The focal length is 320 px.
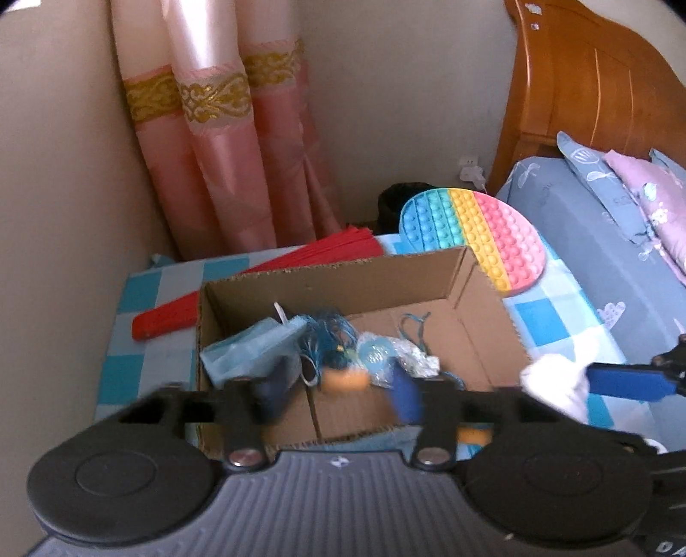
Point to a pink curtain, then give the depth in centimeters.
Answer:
[240,163], 34.7 centimeters

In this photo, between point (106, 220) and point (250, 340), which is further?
point (106, 220)

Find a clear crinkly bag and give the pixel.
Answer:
(386,358)

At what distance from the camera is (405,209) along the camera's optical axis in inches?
15.75

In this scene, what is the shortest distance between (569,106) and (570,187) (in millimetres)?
300

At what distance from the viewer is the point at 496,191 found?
0.993 meters

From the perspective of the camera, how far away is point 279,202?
51.4 cm

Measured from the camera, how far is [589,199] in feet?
2.229

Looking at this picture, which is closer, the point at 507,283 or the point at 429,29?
the point at 507,283

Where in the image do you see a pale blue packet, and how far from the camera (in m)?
[253,351], 0.205 m

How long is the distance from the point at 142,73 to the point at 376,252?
0.376m

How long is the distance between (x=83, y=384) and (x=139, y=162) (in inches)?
12.79

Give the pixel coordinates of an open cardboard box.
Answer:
[343, 279]

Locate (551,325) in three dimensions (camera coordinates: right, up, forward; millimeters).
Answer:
(231, -41, 291)

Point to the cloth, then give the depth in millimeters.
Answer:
(553, 386), 117 millimeters

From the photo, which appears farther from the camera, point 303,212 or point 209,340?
point 303,212

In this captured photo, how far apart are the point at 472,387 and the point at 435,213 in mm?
237

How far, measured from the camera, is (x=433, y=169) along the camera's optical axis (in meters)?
1.074

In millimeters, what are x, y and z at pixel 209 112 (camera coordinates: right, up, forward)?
(-138, 185, 282)

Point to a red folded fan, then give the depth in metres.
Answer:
(323,252), 0.328 metres

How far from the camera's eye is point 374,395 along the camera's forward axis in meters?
0.244

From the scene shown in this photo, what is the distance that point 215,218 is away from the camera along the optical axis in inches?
18.30

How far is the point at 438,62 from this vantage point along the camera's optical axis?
771 millimetres
